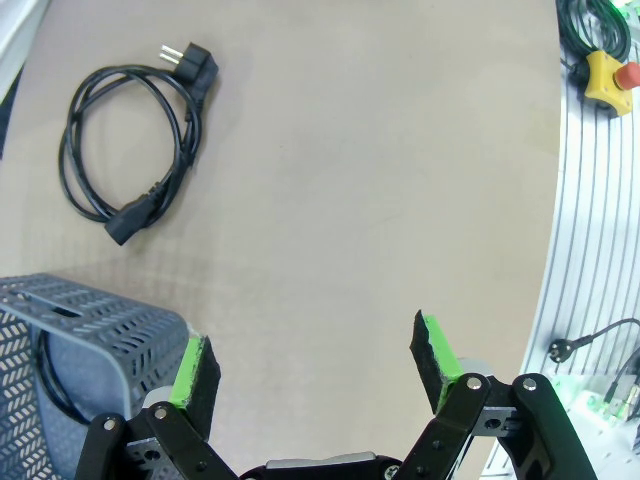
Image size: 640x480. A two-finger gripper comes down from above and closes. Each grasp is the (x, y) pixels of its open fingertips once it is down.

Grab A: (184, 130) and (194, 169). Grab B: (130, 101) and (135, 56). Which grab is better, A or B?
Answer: B

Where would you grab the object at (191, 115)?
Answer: [[141, 102], [160, 62]]

